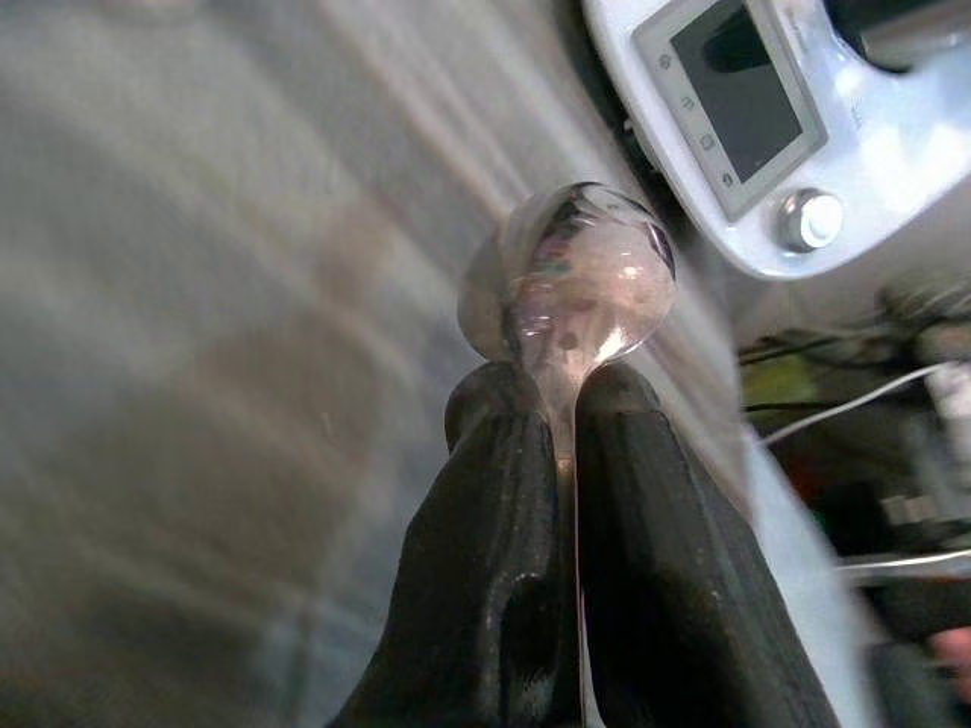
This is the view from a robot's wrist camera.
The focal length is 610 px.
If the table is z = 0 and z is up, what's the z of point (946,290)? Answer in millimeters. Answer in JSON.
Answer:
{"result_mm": 140}
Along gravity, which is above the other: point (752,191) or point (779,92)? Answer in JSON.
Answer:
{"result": "point (779,92)"}
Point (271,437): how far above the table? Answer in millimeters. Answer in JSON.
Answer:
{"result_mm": 0}
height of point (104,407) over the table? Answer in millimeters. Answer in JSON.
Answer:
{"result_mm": 0}
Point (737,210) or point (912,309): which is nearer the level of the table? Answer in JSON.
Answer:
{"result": "point (737,210)"}
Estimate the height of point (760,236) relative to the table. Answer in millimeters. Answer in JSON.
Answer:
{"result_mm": 43}
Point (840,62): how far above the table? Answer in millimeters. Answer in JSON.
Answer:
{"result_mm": 113}
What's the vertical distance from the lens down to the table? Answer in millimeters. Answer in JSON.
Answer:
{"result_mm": 82}
